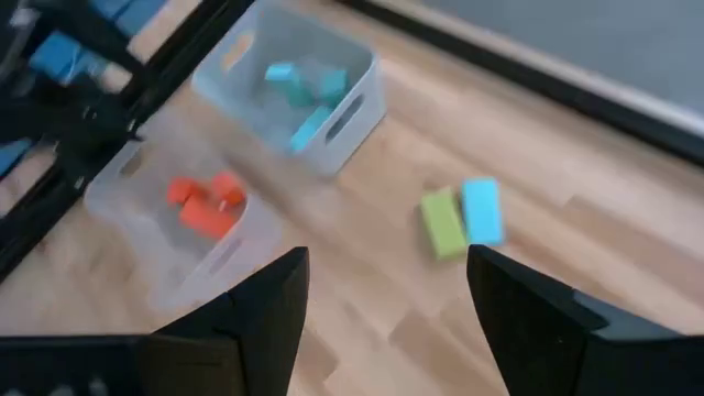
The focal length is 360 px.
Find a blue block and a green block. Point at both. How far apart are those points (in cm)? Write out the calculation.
Blue block: pixel (482, 220), depth ≈ 31.9 cm
Green block: pixel (438, 204), depth ≈ 33.7 cm
Difference in the image plane ≈ 3.8 cm
Depth difference = 33.7 - 31.9 = 1.8 cm
Straight-line distance = sqrt(difference in the image plane^2 + depth difference^2) = sqrt(3.8^2 + 1.8^2) = 4.2 cm
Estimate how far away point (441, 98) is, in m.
0.39
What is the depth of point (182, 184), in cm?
41.9
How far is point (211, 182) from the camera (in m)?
0.41
